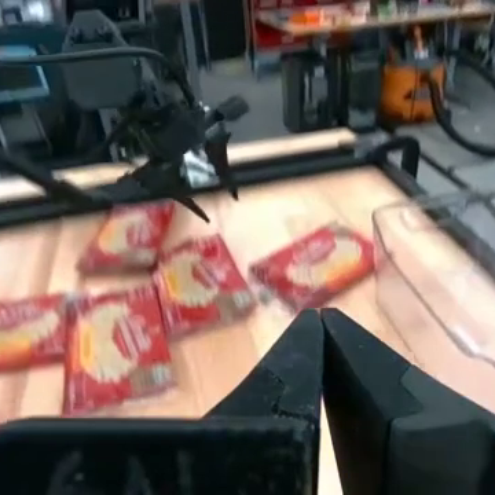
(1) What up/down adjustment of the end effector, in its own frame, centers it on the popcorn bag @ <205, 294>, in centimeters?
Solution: The up/down move of the end effector in its own frame that lines it up with the popcorn bag @ <205, 294> is 17.5 cm down.
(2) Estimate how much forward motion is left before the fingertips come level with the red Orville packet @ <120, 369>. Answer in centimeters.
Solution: Approx. 27.0 cm.
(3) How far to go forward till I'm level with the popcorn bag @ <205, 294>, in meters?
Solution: I'd say 0.370 m.
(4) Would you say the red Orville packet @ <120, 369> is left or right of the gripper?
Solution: Left, no doubt.
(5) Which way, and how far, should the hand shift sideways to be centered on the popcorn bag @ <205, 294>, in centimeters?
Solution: Close to 9.0 cm to the left.
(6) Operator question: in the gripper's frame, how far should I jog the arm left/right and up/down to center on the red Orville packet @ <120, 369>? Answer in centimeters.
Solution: Move 16.1 cm to the left and 20.6 cm down.
